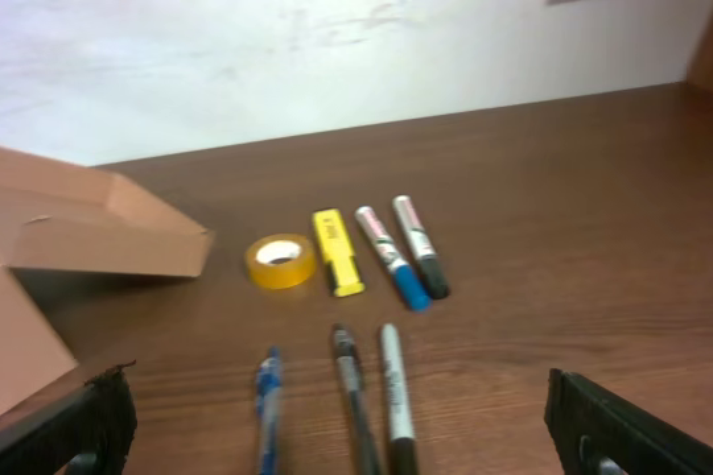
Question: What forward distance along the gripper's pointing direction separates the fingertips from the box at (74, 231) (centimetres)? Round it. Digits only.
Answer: 19

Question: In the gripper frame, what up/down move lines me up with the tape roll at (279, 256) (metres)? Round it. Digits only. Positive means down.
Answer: 0.10

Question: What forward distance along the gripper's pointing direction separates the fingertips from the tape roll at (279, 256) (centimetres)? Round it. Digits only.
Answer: 26

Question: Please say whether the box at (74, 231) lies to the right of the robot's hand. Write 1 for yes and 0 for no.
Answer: 0

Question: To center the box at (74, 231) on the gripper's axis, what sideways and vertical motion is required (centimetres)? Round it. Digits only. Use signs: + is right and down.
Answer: [-18, 5]

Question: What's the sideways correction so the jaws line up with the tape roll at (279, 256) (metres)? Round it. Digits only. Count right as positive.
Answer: -0.06

